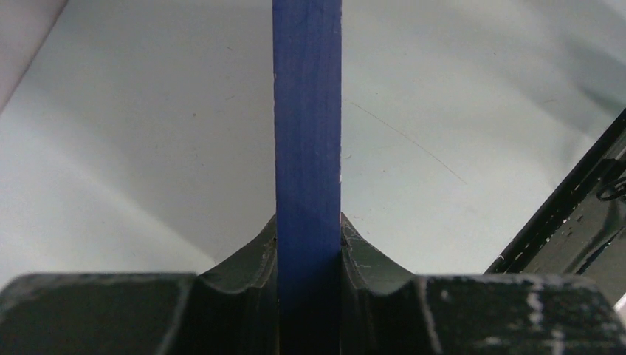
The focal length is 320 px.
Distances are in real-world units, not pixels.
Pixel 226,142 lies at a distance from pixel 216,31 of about 15.4 centimeters.
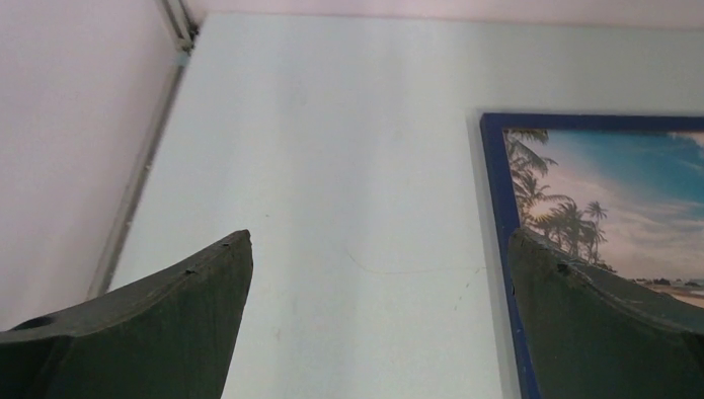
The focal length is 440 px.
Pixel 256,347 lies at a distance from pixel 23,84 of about 31.3 centimeters.
